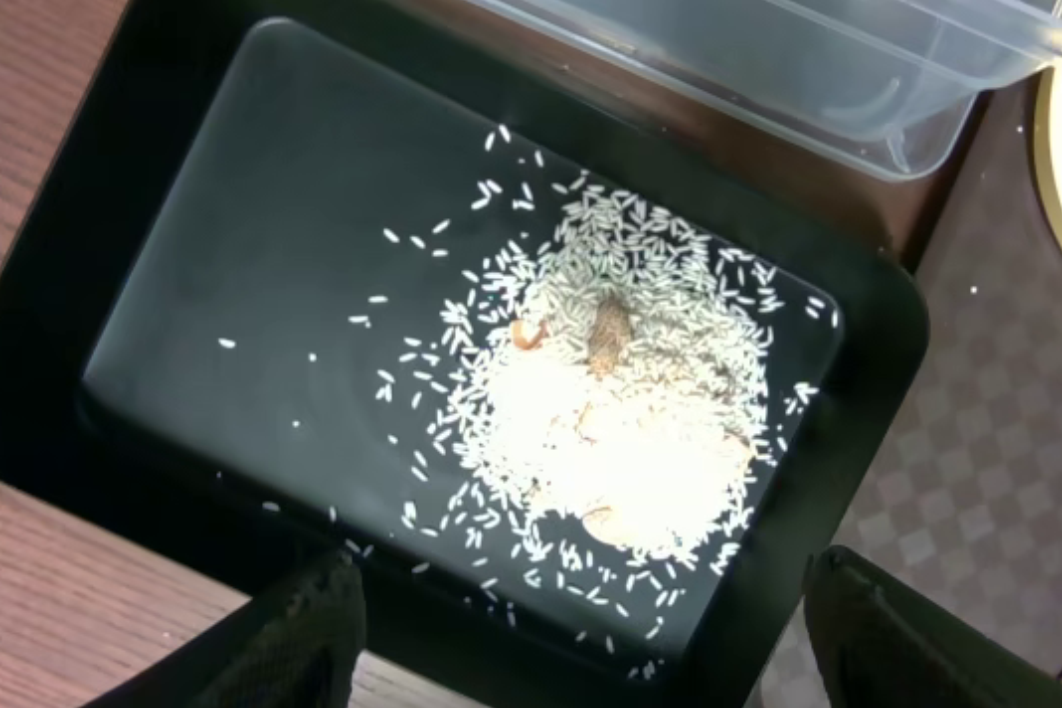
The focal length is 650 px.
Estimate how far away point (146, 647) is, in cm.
24.2
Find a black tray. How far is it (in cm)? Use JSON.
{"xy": [118, 460], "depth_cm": 23.4}
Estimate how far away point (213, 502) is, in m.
0.237
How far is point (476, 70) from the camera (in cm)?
21.0
